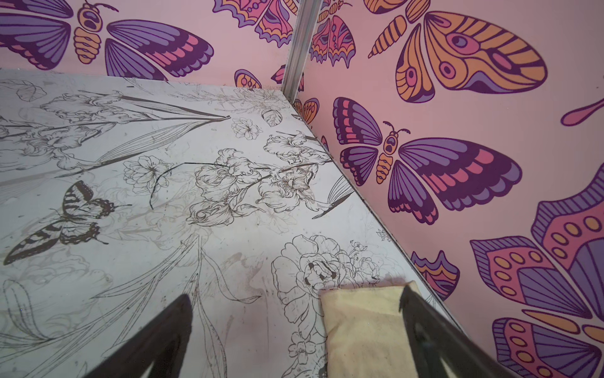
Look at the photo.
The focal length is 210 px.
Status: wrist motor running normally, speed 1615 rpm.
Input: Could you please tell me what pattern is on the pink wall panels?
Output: Purple and orange butterflies
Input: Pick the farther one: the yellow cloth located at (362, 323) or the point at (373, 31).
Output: point at (373, 31)
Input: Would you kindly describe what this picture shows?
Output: A dark two-fingered gripper is over a white surface printed with line drawings, with a pale yellow piece of fabric near its fingers and decorated pink panels behind.
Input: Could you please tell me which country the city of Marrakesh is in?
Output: Morocco
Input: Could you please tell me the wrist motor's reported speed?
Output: 1615 rpm
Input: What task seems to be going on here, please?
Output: The gripper seems to be handling or folding a pale yellow cloth.
